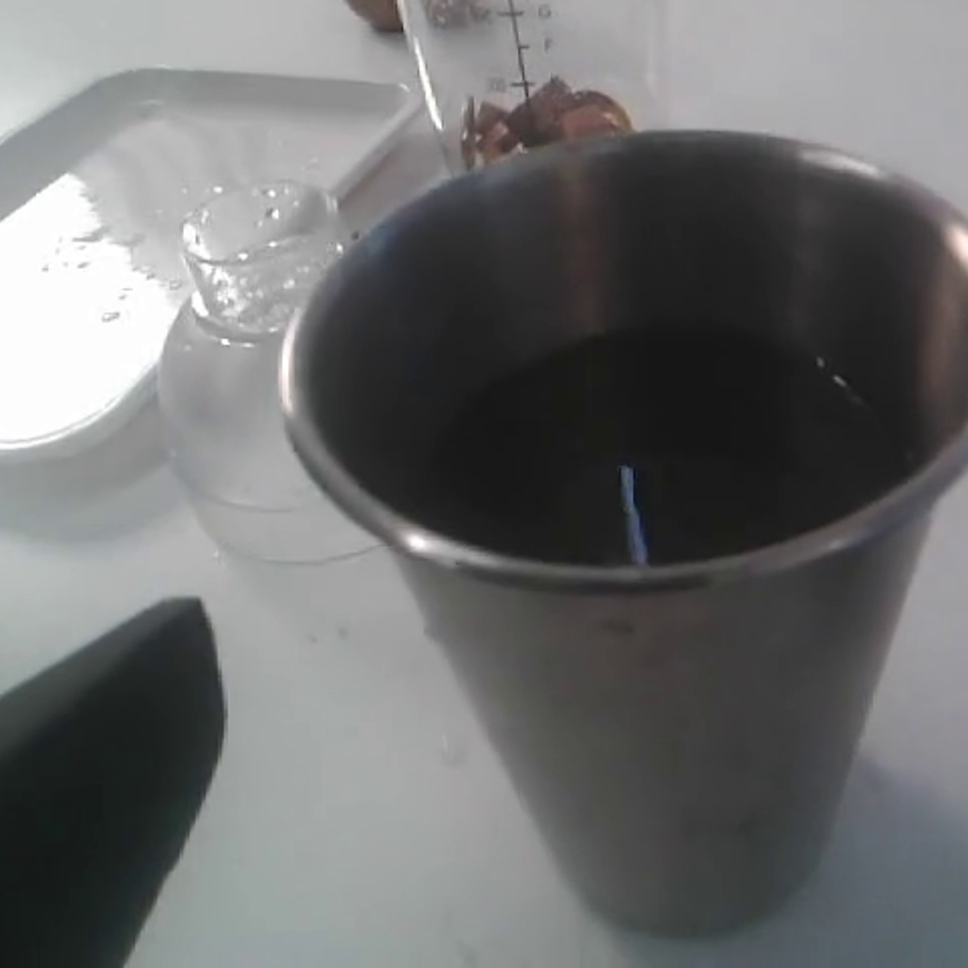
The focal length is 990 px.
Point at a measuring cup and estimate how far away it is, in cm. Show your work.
Location: (521, 75)
Edges: (422, 85), (658, 85)
Size in pixels = 658 - 422 = 236 px
Real size: about 7.9 cm
Depth = focal length * real size / size in pixels = 990 * 7.9 / 236 = 33.1 cm
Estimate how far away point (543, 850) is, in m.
0.201
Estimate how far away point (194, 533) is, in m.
0.278
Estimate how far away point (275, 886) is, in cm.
20.2
